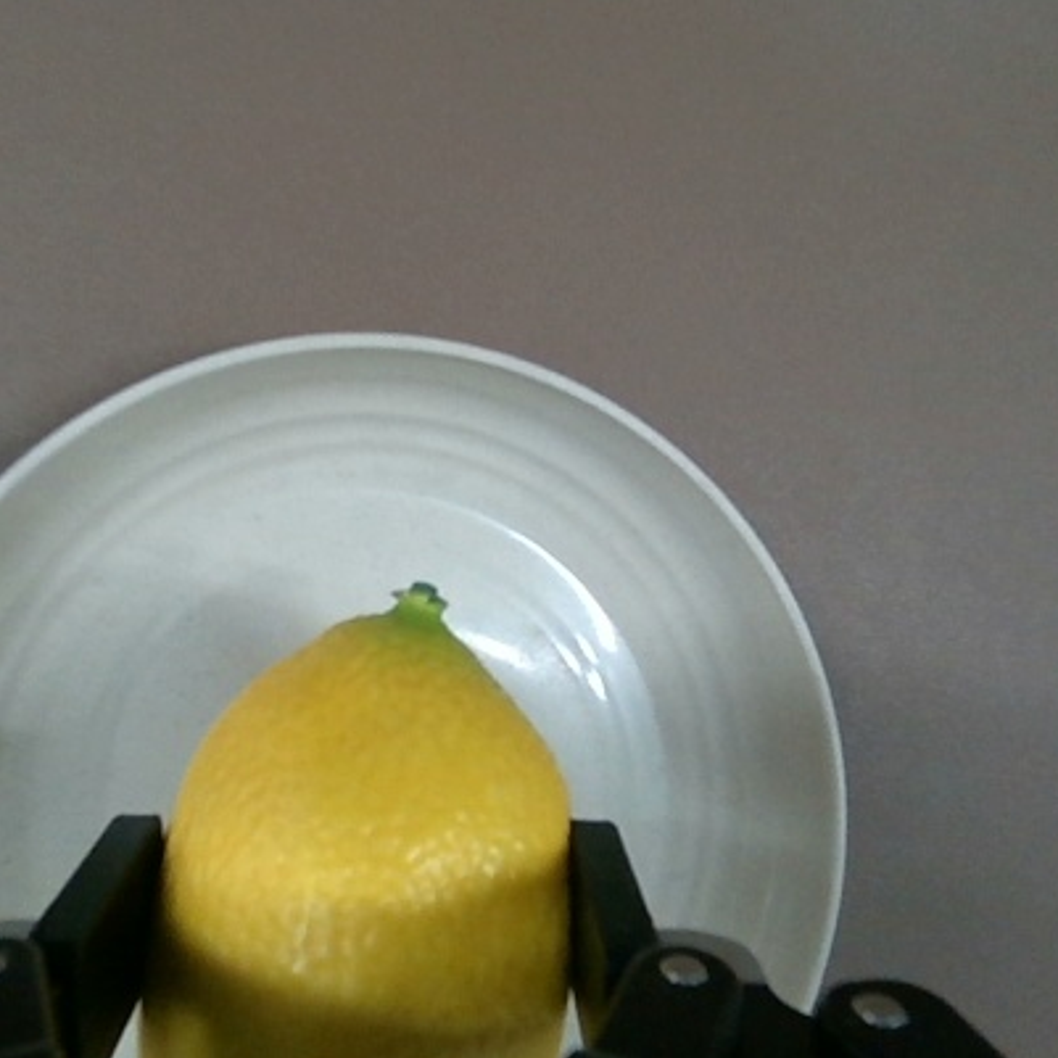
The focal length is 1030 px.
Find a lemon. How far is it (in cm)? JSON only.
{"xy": [368, 885], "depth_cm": 13.0}
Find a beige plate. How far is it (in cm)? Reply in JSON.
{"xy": [51, 631], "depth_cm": 20.2}
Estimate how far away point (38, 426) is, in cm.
21.3
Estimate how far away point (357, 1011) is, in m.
0.125
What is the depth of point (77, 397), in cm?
21.4
